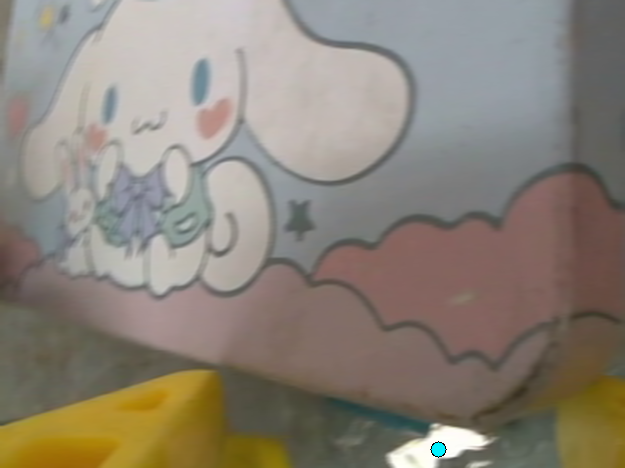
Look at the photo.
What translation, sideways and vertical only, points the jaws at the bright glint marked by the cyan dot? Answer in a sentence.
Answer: For the TCP to aim directly at the bright glint marked by the cyan dot, the required in-plane correction is 1.2 cm right and 5.6 cm down.
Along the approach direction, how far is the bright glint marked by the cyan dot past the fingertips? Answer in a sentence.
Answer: Depth-wise, along the approach, the bright glint marked by the cyan dot lies in front of the fingers by 3.7 cm.
